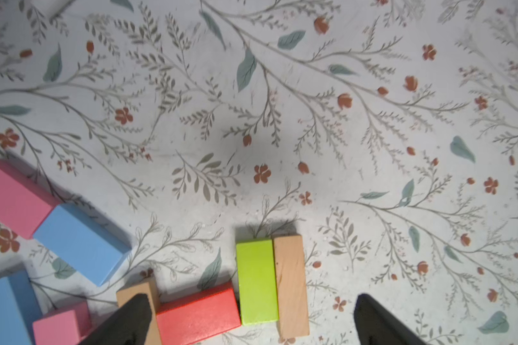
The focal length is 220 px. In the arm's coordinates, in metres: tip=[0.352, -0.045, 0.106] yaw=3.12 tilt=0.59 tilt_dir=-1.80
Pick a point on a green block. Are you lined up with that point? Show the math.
Green block: pixel (254, 252)
Going straight down, the gripper lands at: (238, 261)
Error right in the picture ≈ 0.014 m
Error up in the picture ≈ 0.006 m
Picture right, in the arm's axes = (cos(yaw), sin(yaw)) = (cos(3.12), sin(3.12)) = (-1.000, 0.022)
Picture up, in the arm's axes = (-sin(yaw), cos(yaw)) = (-0.022, -1.000)
Move = error right * picture right + error up * picture up = 0.014 * (-1.000, 0.022) + 0.006 * (-0.022, -1.000) = (-0.014, -0.006) m
Goal = tip + move = (0.352, -0.045) + (-0.014, -0.006) = (0.338, -0.051) m
Distance to move = sqrt((-0.014)^2 + (-0.006)^2) = 0.015 m
Lined up (within 0.02 m)? 0.015 < 0.02, so yes
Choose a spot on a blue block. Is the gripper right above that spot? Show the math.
Blue block: pixel (68, 232)
Going straight down, the gripper lands at: (238, 261)
Error right in the picture ≈ -0.126 m
Error up in the picture ≈ 0.023 m
Picture right, in the arm's axes = (cos(yaw), sin(yaw)) = (cos(3.12), sin(3.12)) = (-1.000, 0.022)
Picture up, in the arm's axes = (-sin(yaw), cos(yaw)) = (-0.022, -1.000)
Move = error right * picture right + error up * picture up = -0.126 * (-1.000, 0.022) + 0.023 * (-0.022, -1.000) = (0.125, -0.026) m
Goal = tip + move = (0.352, -0.045) + (0.125, -0.026) = (0.477, -0.071) m
Distance to move = sqrt(0.125^2 + (-0.026)^2) = 0.128 m
Lined up (within 0.02 m)? 0.128 >= 0.02, so no
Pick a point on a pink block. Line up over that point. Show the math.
Pink block: pixel (62, 328)
Going straight down, the gripper lands at: (238, 261)
Error right in the picture ≈ -0.127 m
Error up in the picture ≈ -0.041 m
Picture right, in the arm's axes = (cos(yaw), sin(yaw)) = (cos(3.12), sin(3.12)) = (-1.000, 0.022)
Picture up, in the arm's axes = (-sin(yaw), cos(yaw)) = (-0.022, -1.000)
Move = error right * picture right + error up * picture up = -0.127 * (-1.000, 0.022) + (-0.041) * (-0.022, -1.000) = (0.128, 0.038) m
Goal = tip + move = (0.352, -0.045) + (0.128, 0.038) = (0.480, -0.007) m
Distance to move = sqrt(0.128^2 + 0.038^2) = 0.134 m
Lined up before the move (within 0.02 m)? 0.134 >= 0.02, so no
